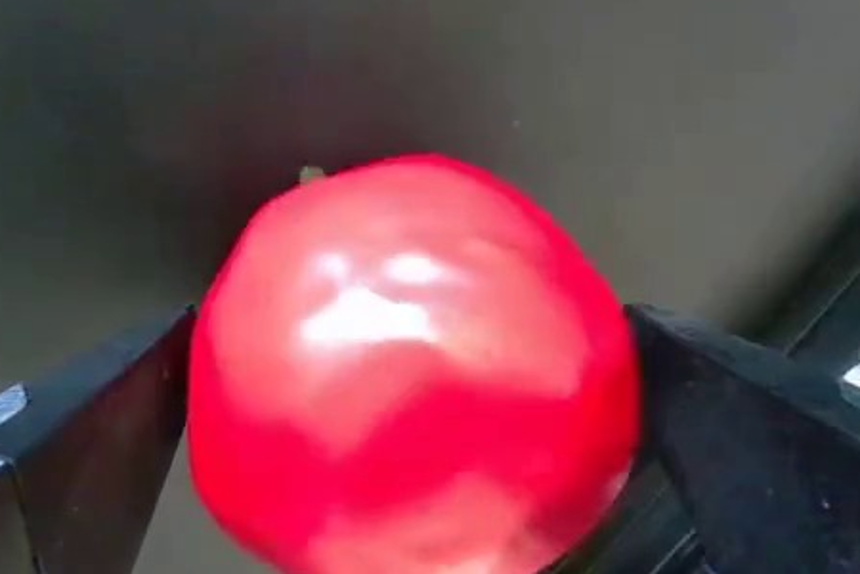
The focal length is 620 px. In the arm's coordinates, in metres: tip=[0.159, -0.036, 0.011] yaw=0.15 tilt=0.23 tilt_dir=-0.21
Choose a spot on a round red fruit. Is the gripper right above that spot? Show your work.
Round red fruit: pixel (408, 368)
Spot straight below the gripper: (426, 343)
Gap right in the picture ≈ -0.010 m
Gap up in the picture ≈ 0.014 m, after correcting for the viewing angle (in raw pixels, the point is below the landing spot)
Picture right, in the arm's axes = (cos(yaw), sin(yaw)) = (cos(0.15), sin(0.15)) = (0.989, 0.149)
Picture up, in the arm's axes = (-sin(yaw), cos(yaw)) = (-0.149, 0.989)
Move = gap right × picture right + gap up × picture up = -0.010 × (0.989, 0.149) + 0.014 × (-0.149, 0.989) = (-0.012, 0.012) m
New position = tip + move = (0.159, -0.036) + (-0.012, 0.012) = (0.147, -0.024) m
Distance to move = √((-0.012)² + 0.012²) = 0.017 m
Lined up (within 0.02 m)? 0.017 < 0.02, so yes
